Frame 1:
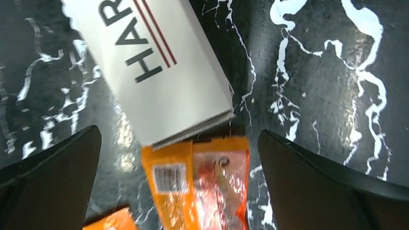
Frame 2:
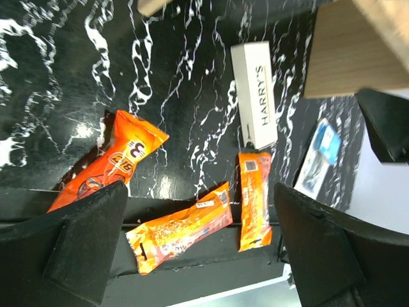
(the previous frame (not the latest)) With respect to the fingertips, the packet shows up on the right side of the frame.
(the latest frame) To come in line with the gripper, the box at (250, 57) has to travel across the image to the left.
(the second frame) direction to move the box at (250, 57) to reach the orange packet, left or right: left
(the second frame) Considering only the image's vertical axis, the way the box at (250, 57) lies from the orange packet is up.
